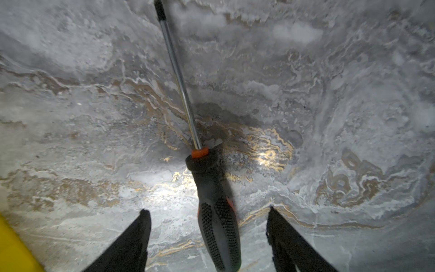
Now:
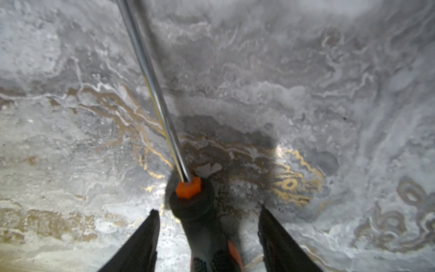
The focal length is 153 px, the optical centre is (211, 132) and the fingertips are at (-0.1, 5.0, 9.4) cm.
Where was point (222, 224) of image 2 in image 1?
[221, 186]
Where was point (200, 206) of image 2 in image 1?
[208, 162]
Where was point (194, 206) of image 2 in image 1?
[204, 161]
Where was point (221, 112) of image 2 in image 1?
[223, 100]
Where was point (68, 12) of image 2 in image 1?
[122, 29]
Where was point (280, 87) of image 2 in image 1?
[262, 85]
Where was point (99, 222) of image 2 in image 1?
[122, 188]
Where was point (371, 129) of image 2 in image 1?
[321, 114]
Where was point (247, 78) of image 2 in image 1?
[241, 78]
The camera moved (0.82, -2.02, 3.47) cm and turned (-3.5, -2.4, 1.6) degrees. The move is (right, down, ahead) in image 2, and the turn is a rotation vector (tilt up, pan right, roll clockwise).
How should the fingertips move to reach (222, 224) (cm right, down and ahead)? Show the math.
Same point in image 1: (221, 186)
Lens distortion: small
Corrected for the turn = (221, 186) rotated by (3.5, 2.4, -1.6) degrees = (229, 175)
Disparity in y = 175 - 224 = -49 px
Pixels from centre = 175 - 132 = 43 px
Depth = (focal length × move down - pixels from centre × move ahead) / disparity = (153 × (-2.02) - 43 × 3.47) / (-49) = (-309.06 - 149.21) / (-49) = -458.27 / (-49) = 9.4 cm
Right of the camera ≈ 0.7 cm
Down from the camera ≈ 5.3 cm
Offset = (right, down, depth) - fingertips = (0.7, 5.3, 9.4) - (-0.1, 5.0, 9.4) = (0.8, 0.3, 0.0) cm
Between the fingers? yes
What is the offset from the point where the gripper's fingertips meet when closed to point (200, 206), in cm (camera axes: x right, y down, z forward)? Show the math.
Same point in image 1: (208, 162)
Lens distortion: small
Corrected for the turn = (208, 162) rotated by (3.5, 2.4, -1.6) degrees = (215, 152)
Disparity in y = 152 - 206 = -54 px
Pixels from centre = 152 - 132 = 20 px
Depth = (focal length × move down - pixels from centre × move ahead) / disparity = (153 × (-2.02) - 20 × 3.47) / (-54) = (-309.06 - 69.4) / (-54) = -378.46 / (-54) = 7.0 cm
Right of the camera ≈ -0.5 cm
Down from the camera ≈ 3.2 cm
Offset = (right, down, depth) - fingertips = (-0.5, 3.2, 7.0) - (-0.1, 5.0, 9.4) = (-0.4, -1.8, -2.4) cm
Between the fingers? no
